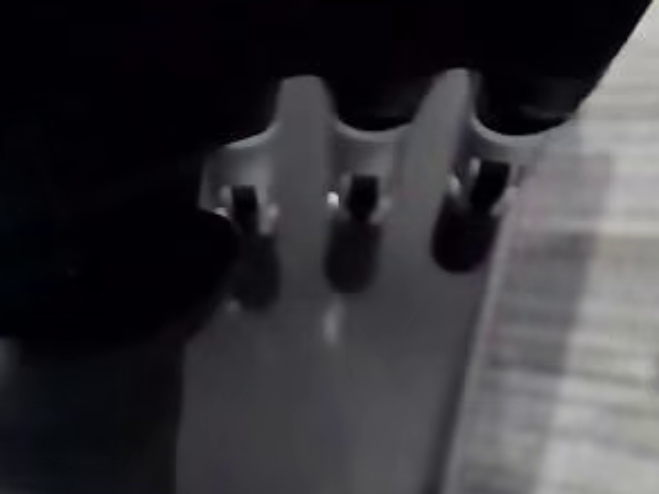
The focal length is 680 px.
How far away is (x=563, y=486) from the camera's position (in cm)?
54.2

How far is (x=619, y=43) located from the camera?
0.08 meters

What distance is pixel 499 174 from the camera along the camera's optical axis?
0.428 feet

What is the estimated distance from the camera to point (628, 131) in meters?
0.60

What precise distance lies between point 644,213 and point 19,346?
59.0 cm

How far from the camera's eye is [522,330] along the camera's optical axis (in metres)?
0.59

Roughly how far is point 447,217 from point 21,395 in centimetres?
10.8

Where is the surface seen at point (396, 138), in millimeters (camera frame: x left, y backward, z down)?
(-11, -119, -18)

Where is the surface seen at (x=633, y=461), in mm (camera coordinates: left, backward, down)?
(-237, -524, 167)

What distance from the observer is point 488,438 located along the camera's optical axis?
58.1 centimetres

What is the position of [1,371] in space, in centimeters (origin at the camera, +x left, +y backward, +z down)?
(2.7, -5.4, 1.0)

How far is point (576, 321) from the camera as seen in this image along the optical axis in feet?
1.88

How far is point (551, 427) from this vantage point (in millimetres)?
559

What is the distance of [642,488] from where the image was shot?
516mm
